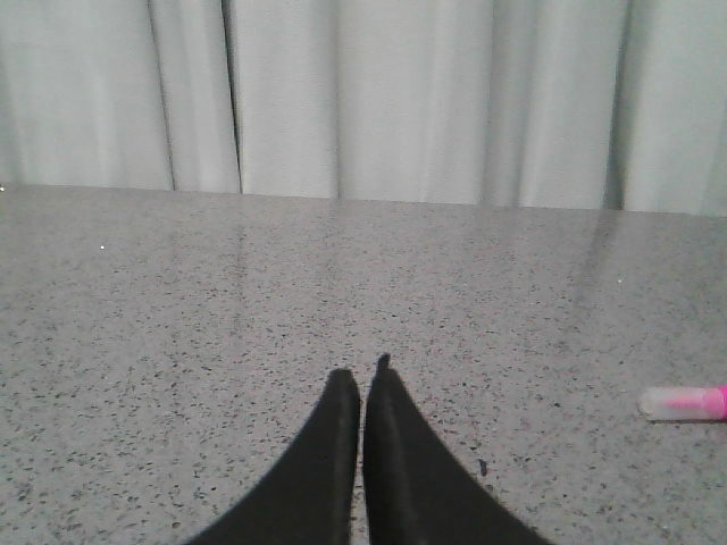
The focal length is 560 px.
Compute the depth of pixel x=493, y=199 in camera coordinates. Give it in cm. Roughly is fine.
It's about 63 centimetres away.
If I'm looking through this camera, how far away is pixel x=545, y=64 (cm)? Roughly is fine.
56 centimetres.
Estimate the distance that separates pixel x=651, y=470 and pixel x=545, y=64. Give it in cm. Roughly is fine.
Around 43 centimetres, point to point.
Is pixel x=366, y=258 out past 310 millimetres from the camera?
yes
